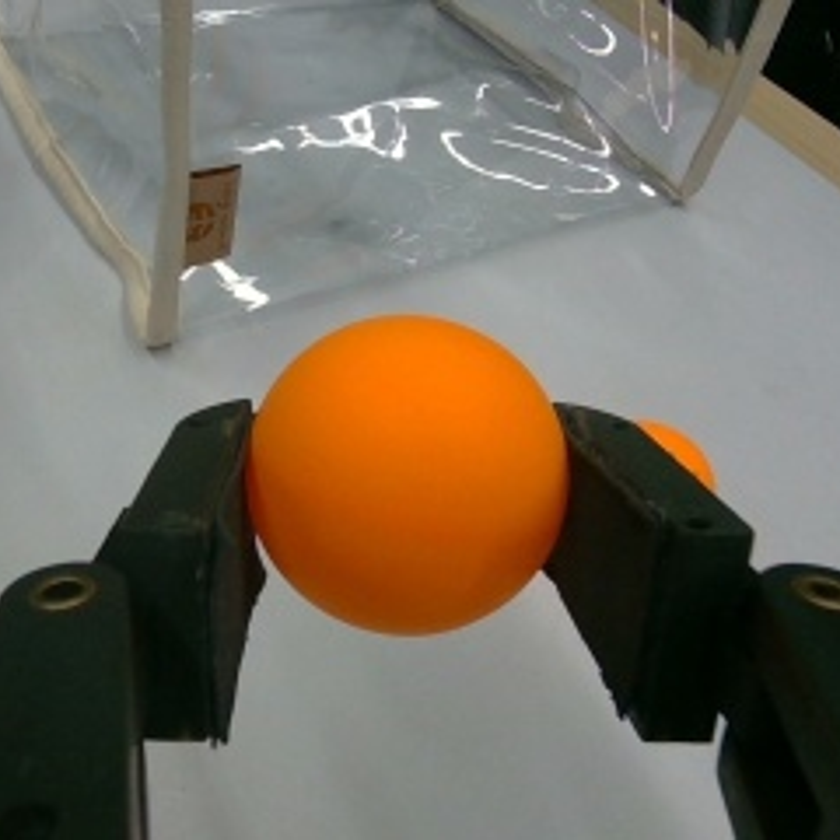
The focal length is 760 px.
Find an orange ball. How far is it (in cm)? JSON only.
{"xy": [407, 481], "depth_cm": 7.1}
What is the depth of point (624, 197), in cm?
33.1
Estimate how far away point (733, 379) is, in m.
0.272
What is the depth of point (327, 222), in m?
0.293
